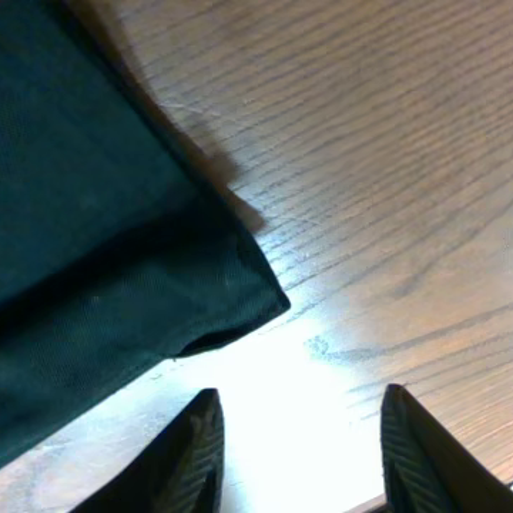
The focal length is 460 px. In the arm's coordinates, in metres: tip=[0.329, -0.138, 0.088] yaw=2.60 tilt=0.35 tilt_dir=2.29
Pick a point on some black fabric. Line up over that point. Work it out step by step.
Black fabric: pixel (54, 262)
Spot straight below the gripper: (215, 220)
Gap right in the picture ≈ -0.058 m
Gap up in the picture ≈ -0.010 m
Picture right, in the arm's axes = (cos(yaw), sin(yaw)) = (cos(2.60), sin(2.60)) = (-0.857, 0.516)
Picture up, in the arm's axes = (-sin(yaw), cos(yaw)) = (-0.516, -0.857)
Move = gap right × picture right + gap up × picture up = -0.058 × (-0.857, 0.516) + (-0.010) × (-0.516, -0.857) = (0.055, -0.021) m
New position = tip + move = (0.329, -0.138) + (0.055, -0.021) = (0.384, -0.159) m
Distance to move = √(0.055² + (-0.021)²) = 0.059 m
Lined up before moving (within 0.02 m)? 0.059 ≥ 0.02, so no
